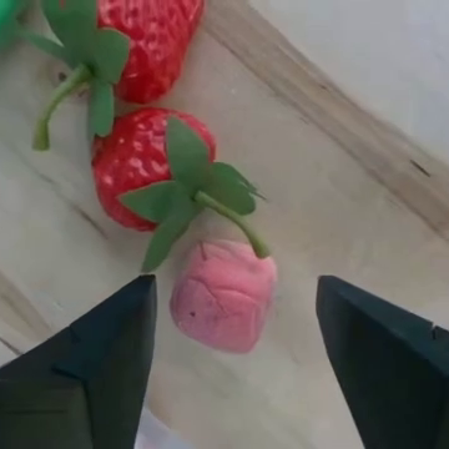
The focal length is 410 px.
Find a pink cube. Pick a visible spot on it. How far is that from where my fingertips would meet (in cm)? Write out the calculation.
Where the fingertips would meet: at (248, 291), depth ~ 10.9 cm
Pink cube: at (220, 303), depth ~ 10.4 cm
Ahead = object depth - fingertip depth = 10.4 - 10.9 = -0.5 cm
Right of the fingertips ~ -0.8 cm
Down from the fingertips ~ 0.2 cm
Total distance = sqrt(ahead**2 + right**2 + down**2) = sqrt((-0.5)**2 + (-0.8)**2 + 0.2**2) = 1.0 cm
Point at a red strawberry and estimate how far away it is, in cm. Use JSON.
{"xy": [129, 164], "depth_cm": 9.4}
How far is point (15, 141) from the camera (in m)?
0.124
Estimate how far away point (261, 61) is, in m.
0.111
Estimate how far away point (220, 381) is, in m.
0.135
